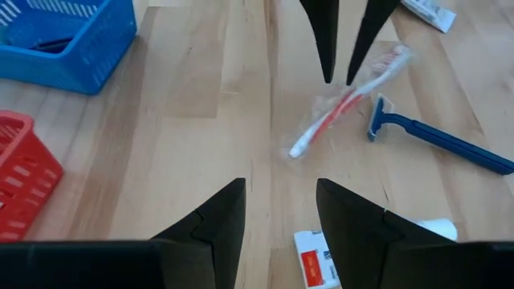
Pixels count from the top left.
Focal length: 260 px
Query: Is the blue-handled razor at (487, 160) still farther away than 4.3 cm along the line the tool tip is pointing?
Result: Yes
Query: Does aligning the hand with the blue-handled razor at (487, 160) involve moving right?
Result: Yes
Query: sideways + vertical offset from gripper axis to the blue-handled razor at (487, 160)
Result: 16.8 cm right, 2.3 cm down
